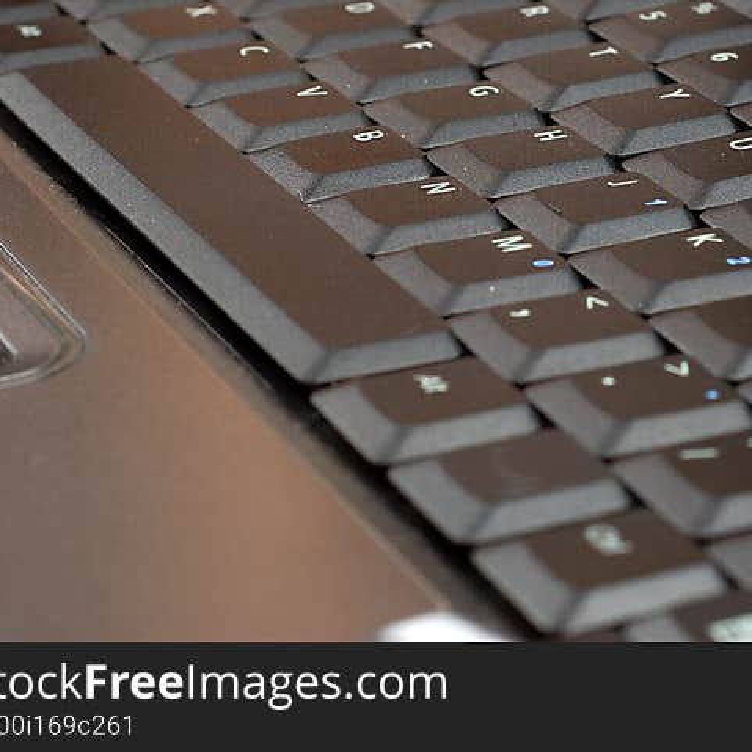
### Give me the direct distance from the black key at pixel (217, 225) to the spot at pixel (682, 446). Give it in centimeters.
About 7.0 centimeters.

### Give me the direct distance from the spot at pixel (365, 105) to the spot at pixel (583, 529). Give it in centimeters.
About 9.4 centimeters.

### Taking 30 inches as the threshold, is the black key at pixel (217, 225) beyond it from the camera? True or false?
False.

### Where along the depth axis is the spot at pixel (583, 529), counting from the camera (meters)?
About 0.302 meters.

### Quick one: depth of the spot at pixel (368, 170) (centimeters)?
About 36.0 centimeters.

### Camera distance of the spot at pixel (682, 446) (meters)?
About 0.312 meters.

